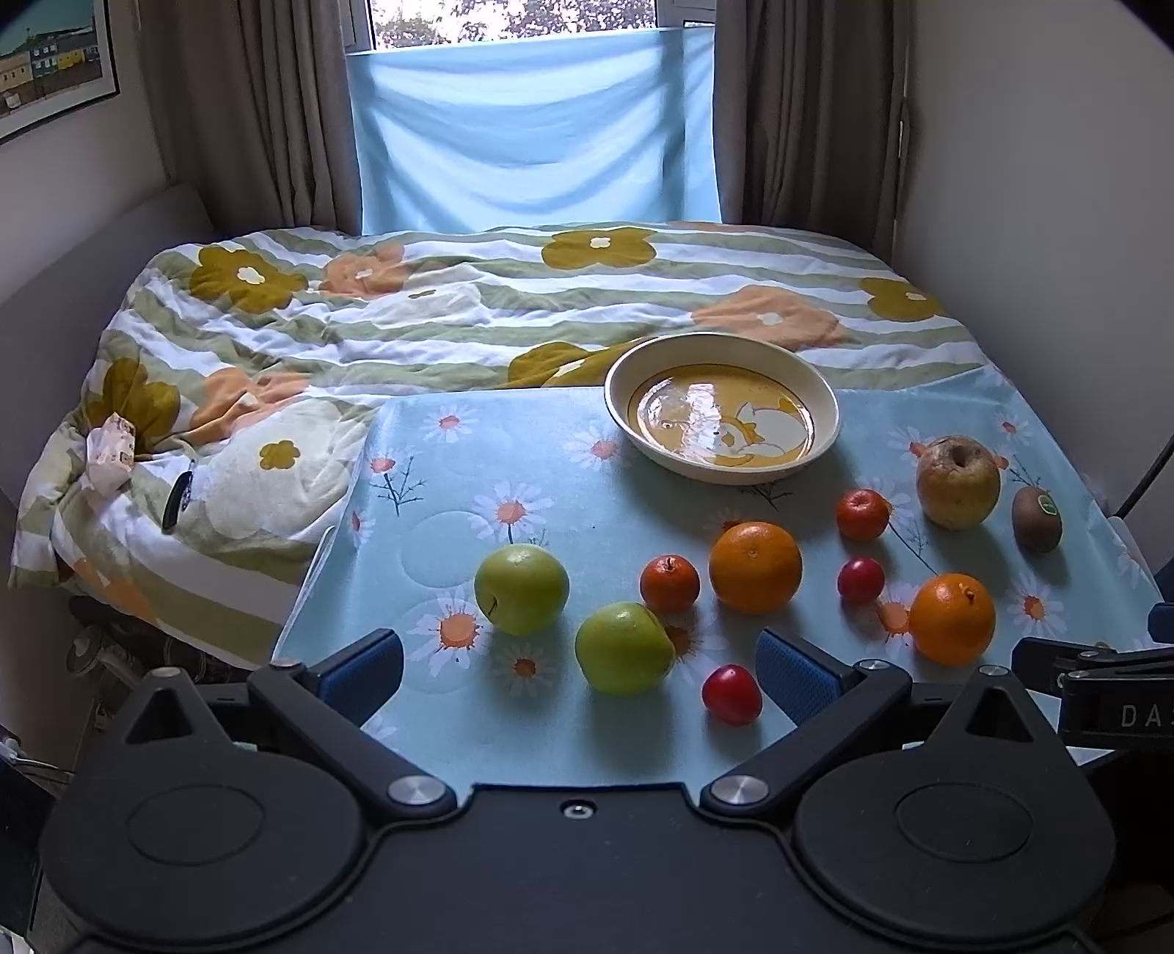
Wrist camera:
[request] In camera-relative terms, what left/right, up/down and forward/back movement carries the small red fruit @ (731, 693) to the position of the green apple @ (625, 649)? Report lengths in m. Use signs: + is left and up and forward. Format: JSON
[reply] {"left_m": 0.058, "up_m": 0.026, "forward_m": 0.002}
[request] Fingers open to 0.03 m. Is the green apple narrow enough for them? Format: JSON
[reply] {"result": false}
